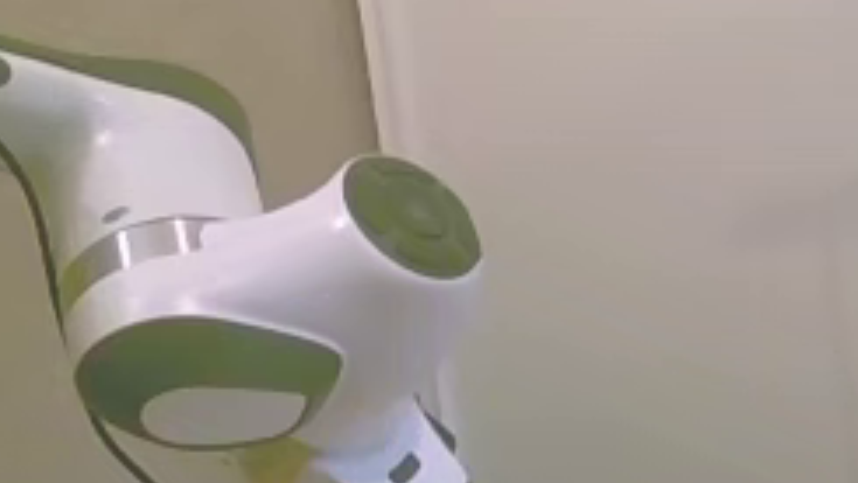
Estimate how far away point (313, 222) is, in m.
0.573
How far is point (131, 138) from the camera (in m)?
0.598
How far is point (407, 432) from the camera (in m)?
0.701
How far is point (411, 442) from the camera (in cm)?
70.1
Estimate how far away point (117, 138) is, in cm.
59.8
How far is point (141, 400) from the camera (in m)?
0.564
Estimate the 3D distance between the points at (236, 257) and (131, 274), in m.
0.043
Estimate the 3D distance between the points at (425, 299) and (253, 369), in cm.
7.8
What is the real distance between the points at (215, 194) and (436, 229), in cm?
9.7
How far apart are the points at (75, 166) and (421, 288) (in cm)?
16.3
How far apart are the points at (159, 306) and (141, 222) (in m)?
0.044
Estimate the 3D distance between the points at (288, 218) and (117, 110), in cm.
9.8
